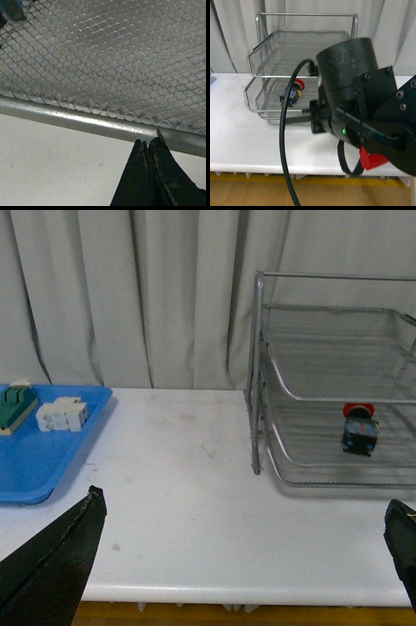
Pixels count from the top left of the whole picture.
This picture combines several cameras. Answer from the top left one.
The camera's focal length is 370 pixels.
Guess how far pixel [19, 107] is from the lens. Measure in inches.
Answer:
approximately 4.8 in
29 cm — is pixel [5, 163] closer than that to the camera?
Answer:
yep
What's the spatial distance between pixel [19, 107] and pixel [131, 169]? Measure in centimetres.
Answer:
approximately 4.9 cm
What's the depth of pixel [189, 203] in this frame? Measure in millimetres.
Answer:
approximately 77 mm
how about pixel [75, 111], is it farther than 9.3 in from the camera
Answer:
nope
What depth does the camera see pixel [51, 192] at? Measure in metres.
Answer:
approximately 0.207 m
